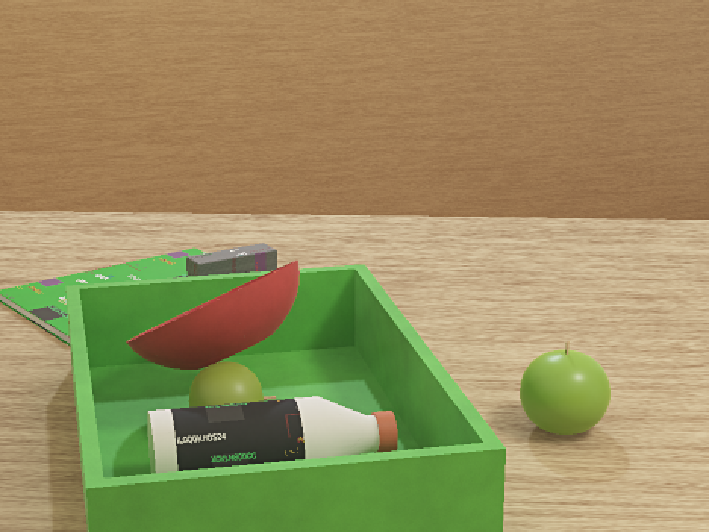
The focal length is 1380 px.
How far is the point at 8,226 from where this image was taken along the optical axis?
5.233 ft

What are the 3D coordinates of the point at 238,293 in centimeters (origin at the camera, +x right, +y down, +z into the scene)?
(-8.4, 2.0, 99.7)

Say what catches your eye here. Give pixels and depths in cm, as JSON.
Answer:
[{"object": "bottle", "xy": [264, 434], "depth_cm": 93.9}, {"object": "bowl", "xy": [221, 323], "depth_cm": 99.9}]

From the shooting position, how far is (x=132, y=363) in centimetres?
118.5

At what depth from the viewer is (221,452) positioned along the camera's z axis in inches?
36.65

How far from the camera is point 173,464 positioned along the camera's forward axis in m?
0.924

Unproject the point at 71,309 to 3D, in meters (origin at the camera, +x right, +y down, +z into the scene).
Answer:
(-0.228, 0.035, 1.105)

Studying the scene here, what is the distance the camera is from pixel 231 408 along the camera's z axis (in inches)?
37.47

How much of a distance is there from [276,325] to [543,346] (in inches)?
11.74

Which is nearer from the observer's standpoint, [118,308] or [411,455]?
[411,455]

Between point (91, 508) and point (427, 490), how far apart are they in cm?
20.8

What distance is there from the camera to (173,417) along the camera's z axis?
3.079 ft

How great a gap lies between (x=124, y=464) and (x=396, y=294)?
1.434 feet

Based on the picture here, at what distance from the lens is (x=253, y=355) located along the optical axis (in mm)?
1206

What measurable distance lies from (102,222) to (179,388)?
0.524 meters

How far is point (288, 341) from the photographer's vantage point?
47.71 inches
